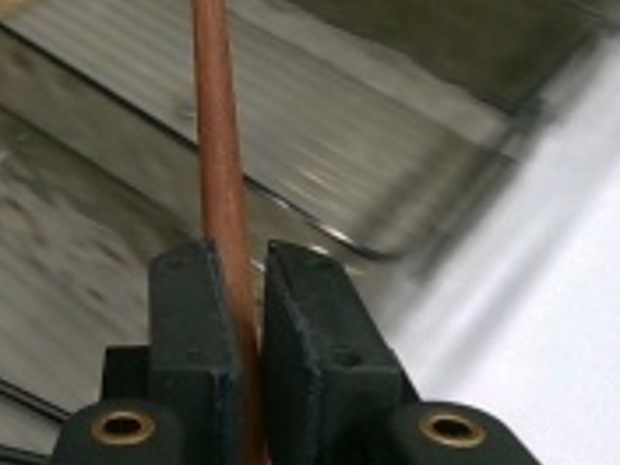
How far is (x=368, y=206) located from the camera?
32.2 centimetres

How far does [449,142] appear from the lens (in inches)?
13.91

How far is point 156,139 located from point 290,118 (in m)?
0.129

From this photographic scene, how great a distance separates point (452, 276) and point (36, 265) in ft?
0.517

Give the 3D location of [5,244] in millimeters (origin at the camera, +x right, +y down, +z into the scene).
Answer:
(-116, 4, 276)

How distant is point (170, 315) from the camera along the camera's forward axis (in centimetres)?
8.5

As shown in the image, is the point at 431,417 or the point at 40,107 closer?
the point at 431,417

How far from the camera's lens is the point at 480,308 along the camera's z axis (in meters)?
0.298

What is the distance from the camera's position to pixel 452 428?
75 mm

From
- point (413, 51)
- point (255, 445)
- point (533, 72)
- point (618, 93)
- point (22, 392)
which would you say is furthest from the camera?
point (618, 93)

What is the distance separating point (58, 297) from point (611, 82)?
0.937 ft

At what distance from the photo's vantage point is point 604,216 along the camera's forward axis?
1.119 feet

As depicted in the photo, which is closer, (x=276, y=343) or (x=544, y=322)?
(x=276, y=343)

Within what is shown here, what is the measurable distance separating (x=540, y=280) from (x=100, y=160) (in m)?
0.174

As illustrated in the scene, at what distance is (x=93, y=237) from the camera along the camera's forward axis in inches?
9.24

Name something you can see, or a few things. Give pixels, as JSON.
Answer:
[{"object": "reddish-brown chopstick", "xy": [216, 100]}]

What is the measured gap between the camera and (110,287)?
0.251 meters

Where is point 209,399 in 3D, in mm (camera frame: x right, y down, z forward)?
(-10, 17, 76)
